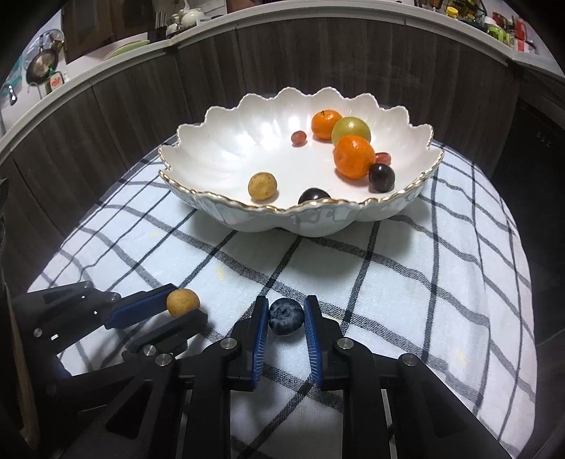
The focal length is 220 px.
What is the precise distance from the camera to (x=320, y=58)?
521 millimetres

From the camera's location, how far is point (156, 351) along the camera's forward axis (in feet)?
0.272

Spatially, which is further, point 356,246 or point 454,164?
point 454,164

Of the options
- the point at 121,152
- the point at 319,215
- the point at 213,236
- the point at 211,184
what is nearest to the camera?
the point at 319,215

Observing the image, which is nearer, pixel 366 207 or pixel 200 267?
pixel 366 207

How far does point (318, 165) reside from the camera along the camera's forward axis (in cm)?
23.7

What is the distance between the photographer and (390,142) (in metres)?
0.220

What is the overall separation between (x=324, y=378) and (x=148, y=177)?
0.345 meters

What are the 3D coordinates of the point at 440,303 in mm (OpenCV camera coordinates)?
(112, 43, 125)

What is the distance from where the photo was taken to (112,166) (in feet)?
2.105

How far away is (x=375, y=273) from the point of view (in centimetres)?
15.1

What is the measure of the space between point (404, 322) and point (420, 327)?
0.013 metres

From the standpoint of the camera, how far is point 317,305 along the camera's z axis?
109 millimetres

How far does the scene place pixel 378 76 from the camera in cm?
49.4

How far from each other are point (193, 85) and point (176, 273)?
1.040 meters

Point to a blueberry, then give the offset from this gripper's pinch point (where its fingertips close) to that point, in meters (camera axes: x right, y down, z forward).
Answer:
[286,316], offset (-0.001, 0.003, -0.014)

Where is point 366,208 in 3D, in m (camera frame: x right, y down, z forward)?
(0.047, -0.020, 0.121)

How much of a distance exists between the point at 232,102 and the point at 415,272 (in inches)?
38.10
